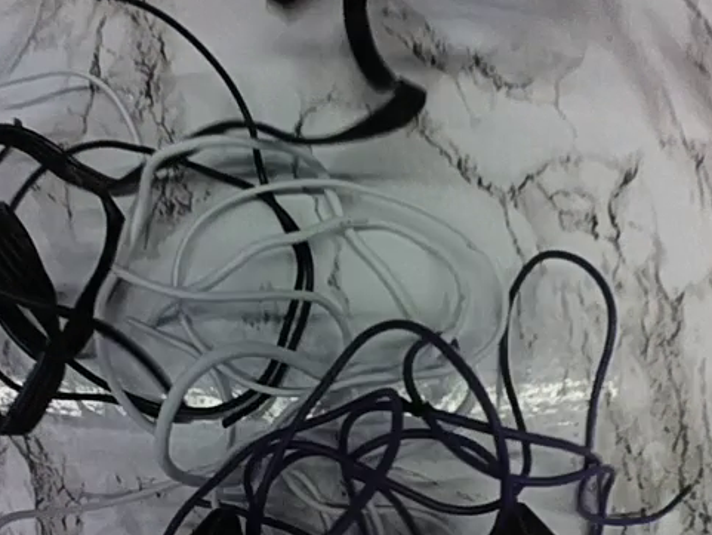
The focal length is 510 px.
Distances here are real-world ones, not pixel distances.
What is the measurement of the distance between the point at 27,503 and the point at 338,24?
0.169 metres

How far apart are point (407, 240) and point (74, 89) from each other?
0.386 ft

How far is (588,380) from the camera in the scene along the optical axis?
0.120 m

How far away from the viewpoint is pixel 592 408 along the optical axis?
119mm

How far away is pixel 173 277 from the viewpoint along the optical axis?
12.7 cm

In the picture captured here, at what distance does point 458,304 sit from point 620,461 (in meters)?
0.061

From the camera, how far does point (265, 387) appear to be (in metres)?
0.121

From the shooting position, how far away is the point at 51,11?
0.501ft

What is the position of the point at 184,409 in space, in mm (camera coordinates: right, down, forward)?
(-43, 35, 119)

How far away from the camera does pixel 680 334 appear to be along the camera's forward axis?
0.123 m

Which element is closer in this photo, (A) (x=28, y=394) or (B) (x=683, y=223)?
(A) (x=28, y=394)

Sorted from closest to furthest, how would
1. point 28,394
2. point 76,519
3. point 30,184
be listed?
point 28,394 → point 76,519 → point 30,184

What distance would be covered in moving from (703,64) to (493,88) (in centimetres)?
8.8

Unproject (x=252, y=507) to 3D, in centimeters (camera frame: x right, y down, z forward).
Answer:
(-2.5, 5.8, 11.3)

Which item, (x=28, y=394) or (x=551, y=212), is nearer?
(x=28, y=394)

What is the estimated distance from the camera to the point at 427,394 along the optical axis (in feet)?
0.394

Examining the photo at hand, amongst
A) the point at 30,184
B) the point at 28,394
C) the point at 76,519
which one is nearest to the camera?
the point at 28,394

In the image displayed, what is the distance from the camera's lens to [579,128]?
0.138 m

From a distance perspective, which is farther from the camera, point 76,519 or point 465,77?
point 465,77

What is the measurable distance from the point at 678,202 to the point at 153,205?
153mm

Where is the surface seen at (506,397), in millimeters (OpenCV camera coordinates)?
(37, 32, 120)

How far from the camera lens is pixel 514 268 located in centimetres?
12.7

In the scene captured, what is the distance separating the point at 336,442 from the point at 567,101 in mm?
117
